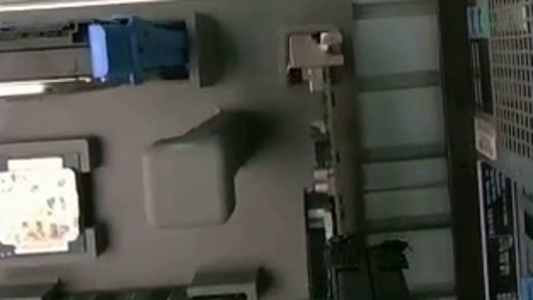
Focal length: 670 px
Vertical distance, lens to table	14.5 in
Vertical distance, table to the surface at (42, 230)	0.8 in
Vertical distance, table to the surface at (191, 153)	5.7 in
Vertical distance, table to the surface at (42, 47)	6.0 in
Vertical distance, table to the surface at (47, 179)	0.8 in
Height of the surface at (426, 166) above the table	0.0 in
